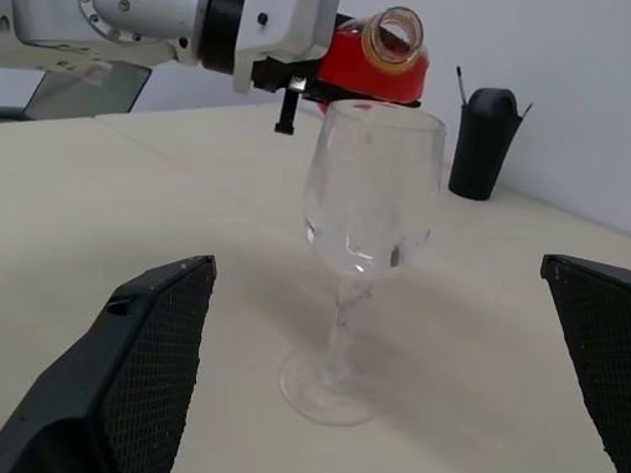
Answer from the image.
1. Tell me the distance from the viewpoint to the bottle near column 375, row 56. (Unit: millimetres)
273 mm.
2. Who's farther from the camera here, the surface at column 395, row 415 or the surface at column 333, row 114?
The surface at column 395, row 415.
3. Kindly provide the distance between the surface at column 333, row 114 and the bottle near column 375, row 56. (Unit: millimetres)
58 mm.
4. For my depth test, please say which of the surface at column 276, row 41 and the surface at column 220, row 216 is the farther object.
The surface at column 220, row 216.
